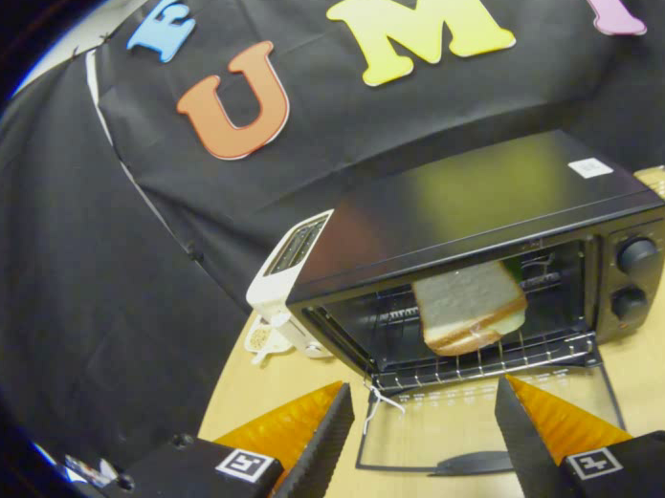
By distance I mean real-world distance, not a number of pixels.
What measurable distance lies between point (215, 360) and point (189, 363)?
0.092 metres

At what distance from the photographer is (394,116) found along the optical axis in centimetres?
58.7

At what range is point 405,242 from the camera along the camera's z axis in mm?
242

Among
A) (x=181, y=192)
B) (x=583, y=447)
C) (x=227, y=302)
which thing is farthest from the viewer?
(x=227, y=302)

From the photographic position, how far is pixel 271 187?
2.441 ft

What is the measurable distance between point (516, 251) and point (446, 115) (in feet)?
1.648

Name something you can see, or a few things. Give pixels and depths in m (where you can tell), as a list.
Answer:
- white toaster (283, 275): 0.380 m
- wire rack (489, 364)
- black toaster oven (475, 204): 0.234 m

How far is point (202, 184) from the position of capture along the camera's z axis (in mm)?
793

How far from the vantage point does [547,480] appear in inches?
1.97

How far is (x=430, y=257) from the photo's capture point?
207 millimetres

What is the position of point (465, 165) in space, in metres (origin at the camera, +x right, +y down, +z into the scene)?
(0.141, -0.109, 0.314)

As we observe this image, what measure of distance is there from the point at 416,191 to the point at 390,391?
0.242 m

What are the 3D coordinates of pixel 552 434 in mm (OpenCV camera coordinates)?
(67, 71, 66)

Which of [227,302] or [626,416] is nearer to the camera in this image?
[626,416]

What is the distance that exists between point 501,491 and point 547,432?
181mm

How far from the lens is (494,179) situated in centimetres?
25.5

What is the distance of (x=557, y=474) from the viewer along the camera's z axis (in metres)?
0.047
